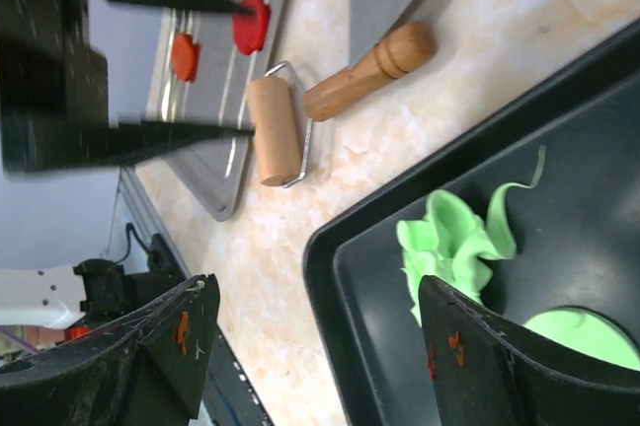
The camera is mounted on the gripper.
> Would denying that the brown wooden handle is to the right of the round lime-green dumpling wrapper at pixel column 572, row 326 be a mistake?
no
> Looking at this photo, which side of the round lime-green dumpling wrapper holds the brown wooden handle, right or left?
left
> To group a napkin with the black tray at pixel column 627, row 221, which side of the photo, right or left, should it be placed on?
right
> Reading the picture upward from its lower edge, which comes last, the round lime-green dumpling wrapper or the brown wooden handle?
the brown wooden handle
